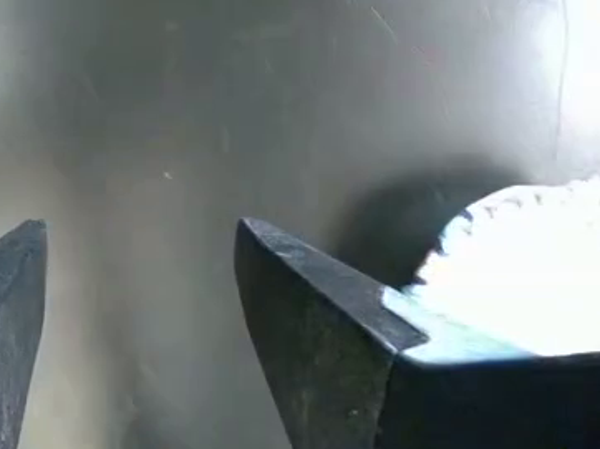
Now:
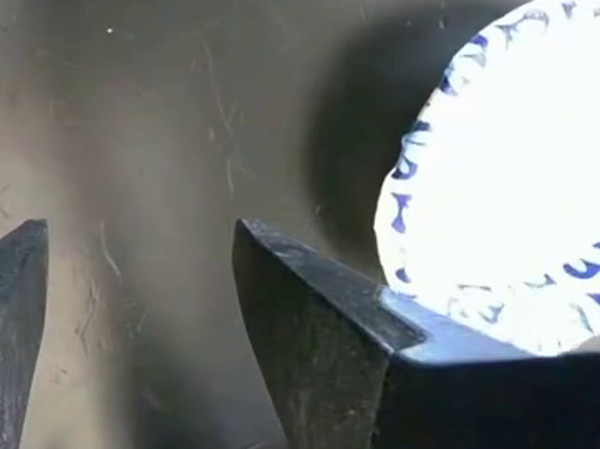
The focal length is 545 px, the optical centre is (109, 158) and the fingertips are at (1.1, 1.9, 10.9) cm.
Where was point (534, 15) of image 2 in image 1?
[513, 200]
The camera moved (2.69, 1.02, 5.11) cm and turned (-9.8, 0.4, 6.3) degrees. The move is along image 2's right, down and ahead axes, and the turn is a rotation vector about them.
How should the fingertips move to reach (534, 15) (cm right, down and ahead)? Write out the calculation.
In image 1: (513, 200)
Lens distortion: small
Corrected for the turn = (513, 200) rotated by (9.8, -0.4, -6.3) degrees = (508, 62)
Parallax in y = 62 - 15 = 47 px
Pixels from centre = 62 - 158 = -96 px
Depth = (focal length * move down - pixels from centre * move ahead) / parallax = (545 * 1.02 - (-96) * 5.11) / 47 = (555.9 - (-490.56)) / 47 = 1046.46 / 47 = 22.3 cm
Right of the camera: about 17.7 cm
Down from the camera: about -6.0 cm
Offset = (right, down, depth) - fingertips = (17.7, -6.0, 22.3) - (1.1, 1.9, 10.9) = (16.6, -7.9, 11.4) cm
Between the fingers? no
